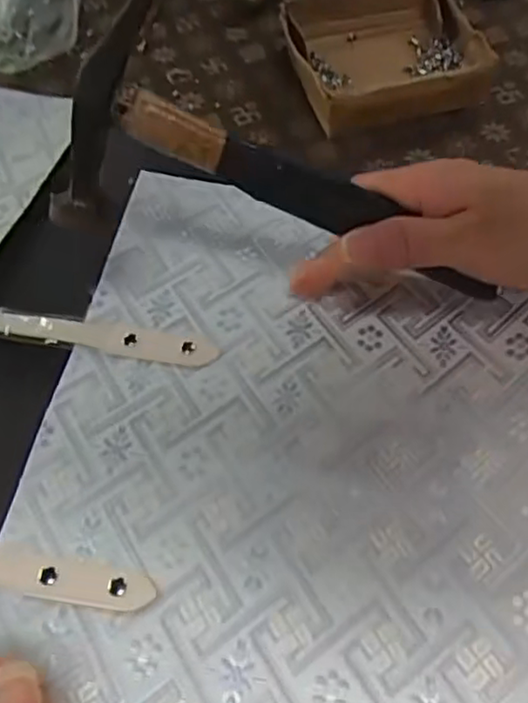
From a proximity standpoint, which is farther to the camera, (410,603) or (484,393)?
(484,393)

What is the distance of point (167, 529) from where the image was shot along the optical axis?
1.067 ft

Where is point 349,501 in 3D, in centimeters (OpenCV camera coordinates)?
(4.4, 7.6, 32.9)

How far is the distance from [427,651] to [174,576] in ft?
0.398

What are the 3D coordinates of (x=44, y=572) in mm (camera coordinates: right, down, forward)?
(-103, 104, 316)

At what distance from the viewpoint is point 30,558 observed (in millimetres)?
320

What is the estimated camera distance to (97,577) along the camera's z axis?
0.315m

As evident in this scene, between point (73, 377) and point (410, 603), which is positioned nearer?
point (410, 603)

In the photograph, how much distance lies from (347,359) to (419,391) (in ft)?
0.148

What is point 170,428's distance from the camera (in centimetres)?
35.3

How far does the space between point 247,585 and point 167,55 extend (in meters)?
0.433

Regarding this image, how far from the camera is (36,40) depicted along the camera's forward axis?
562 millimetres

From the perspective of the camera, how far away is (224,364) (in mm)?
376

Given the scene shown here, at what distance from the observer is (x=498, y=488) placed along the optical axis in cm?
31.8

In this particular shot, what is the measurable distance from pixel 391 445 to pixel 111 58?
229 millimetres

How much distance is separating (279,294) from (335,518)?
14.2 centimetres

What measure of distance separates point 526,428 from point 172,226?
0.250m

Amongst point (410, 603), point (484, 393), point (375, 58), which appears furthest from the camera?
point (375, 58)

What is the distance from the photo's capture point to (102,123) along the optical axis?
12.15 inches

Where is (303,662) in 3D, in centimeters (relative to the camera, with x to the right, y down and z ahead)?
(1.8, 13.9, 29.1)

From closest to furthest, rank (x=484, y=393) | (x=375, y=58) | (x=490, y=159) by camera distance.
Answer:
(x=484, y=393), (x=490, y=159), (x=375, y=58)

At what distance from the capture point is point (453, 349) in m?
0.367

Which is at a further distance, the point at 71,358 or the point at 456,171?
the point at 71,358
